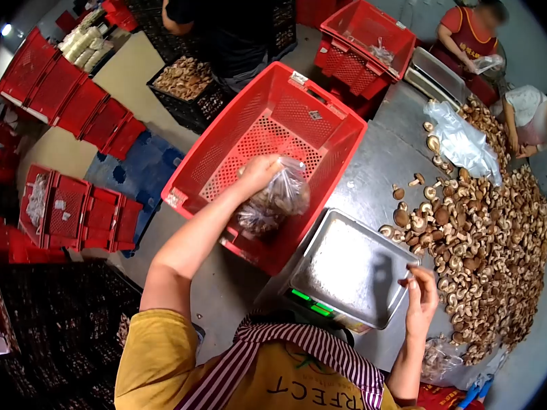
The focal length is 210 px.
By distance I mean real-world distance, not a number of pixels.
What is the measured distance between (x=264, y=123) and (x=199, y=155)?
43.1 cm

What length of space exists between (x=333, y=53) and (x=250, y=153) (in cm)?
64.7

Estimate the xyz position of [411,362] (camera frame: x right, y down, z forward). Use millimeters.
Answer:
(268, 308, 253)

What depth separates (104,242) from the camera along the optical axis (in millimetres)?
1061

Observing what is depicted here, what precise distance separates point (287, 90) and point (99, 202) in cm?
123.7

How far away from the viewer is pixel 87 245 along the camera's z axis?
888 millimetres

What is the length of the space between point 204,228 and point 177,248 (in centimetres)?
6.6

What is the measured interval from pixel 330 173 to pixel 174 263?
1.958ft

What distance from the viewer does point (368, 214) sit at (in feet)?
2.141

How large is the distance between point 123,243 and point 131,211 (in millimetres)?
265

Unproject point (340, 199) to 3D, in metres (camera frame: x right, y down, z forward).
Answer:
(0.219, -0.018, 0.667)

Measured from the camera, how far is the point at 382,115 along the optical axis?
2.341ft

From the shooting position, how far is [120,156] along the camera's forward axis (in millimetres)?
1538

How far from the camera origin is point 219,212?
0.405 meters

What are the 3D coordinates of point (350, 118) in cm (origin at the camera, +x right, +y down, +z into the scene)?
(27.9, -31.5, 68.1)

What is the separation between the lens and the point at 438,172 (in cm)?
65.2

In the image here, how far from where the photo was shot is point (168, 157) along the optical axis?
1535 mm

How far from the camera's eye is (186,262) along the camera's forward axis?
0.352 meters
